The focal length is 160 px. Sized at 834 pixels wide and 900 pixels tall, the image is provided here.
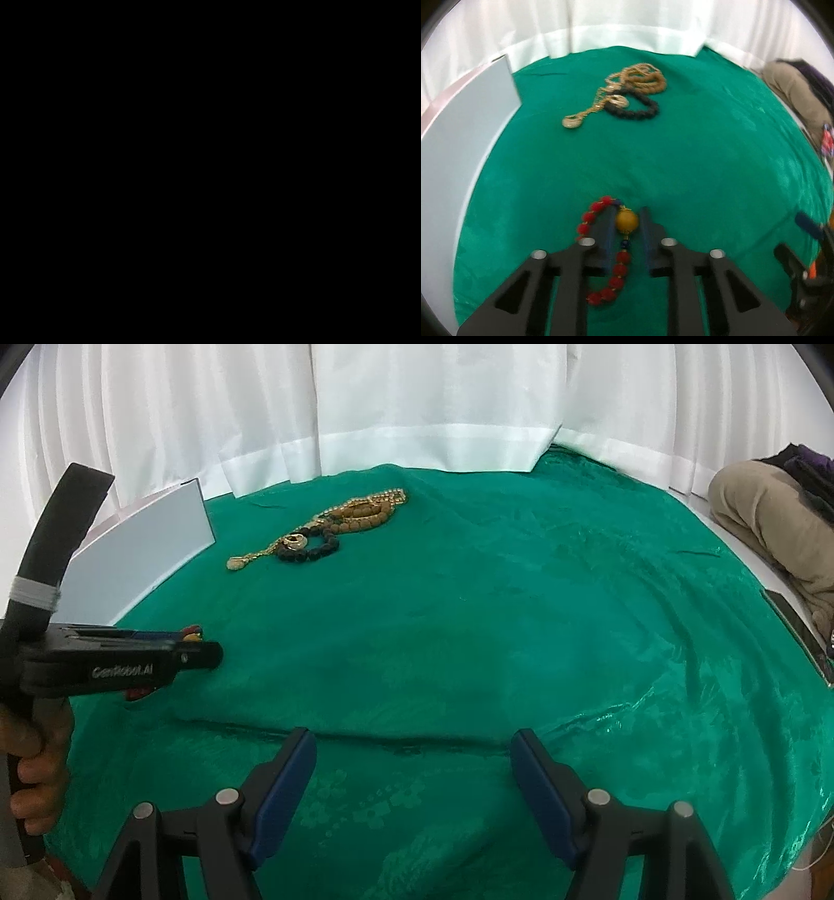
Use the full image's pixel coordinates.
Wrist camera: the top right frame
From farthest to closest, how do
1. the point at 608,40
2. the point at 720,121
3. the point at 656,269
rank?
the point at 608,40
the point at 720,121
the point at 656,269

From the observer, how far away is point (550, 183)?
13.0 cm

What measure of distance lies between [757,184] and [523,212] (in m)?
0.235

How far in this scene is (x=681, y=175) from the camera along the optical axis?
5.44 inches

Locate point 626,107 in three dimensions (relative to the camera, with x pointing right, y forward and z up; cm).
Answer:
(0.1, 19.0, 7.9)

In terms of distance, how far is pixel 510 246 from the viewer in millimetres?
96

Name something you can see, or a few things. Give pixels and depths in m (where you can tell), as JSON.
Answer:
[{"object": "light grey box", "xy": [459, 134]}, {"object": "black bead bracelet", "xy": [639, 108]}, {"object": "red bead bracelet", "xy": [616, 274]}, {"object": "large gold bead", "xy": [626, 220], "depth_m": 0.107}]

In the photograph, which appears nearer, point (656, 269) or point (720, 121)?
point (656, 269)

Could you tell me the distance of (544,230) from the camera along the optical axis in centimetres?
10.8

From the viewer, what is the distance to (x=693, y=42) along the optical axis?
1.004 ft

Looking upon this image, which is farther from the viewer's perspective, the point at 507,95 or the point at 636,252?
the point at 507,95

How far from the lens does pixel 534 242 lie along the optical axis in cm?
10.2

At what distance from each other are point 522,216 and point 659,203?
0.117 m

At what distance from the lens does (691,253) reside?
0.070m

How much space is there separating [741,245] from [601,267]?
4.61 inches

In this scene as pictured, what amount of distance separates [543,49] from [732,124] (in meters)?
0.480

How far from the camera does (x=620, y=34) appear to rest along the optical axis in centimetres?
30.6

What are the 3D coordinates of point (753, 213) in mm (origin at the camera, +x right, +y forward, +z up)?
(125, 113, -41)
